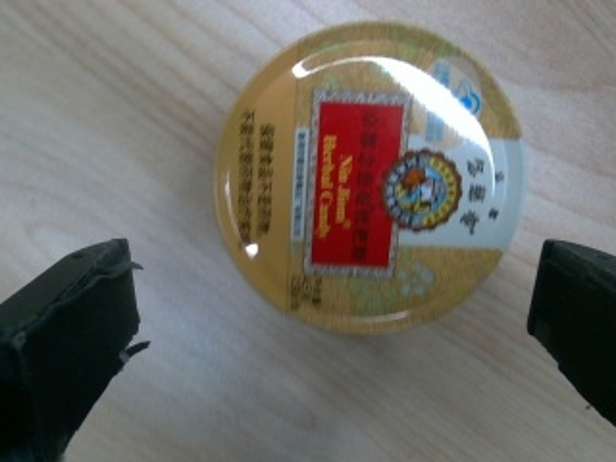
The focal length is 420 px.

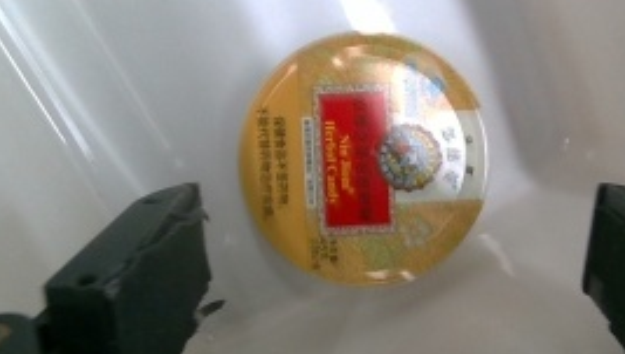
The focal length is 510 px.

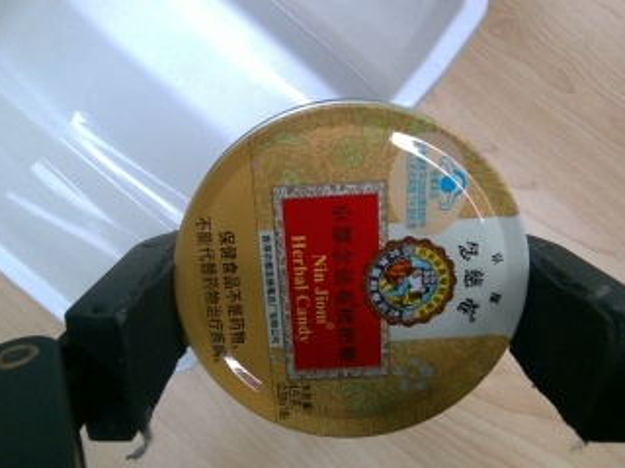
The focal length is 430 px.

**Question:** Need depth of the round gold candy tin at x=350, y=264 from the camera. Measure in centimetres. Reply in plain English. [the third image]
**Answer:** Roughly 7.9 centimetres.

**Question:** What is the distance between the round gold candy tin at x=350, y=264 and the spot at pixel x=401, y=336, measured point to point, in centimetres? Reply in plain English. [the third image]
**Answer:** Around 1.8 centimetres, point to point.

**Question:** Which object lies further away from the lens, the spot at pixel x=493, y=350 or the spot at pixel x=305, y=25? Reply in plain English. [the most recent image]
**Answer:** It's the spot at pixel x=305, y=25.

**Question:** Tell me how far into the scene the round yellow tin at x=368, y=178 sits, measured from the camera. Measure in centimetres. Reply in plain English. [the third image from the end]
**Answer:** Around 9.1 centimetres.

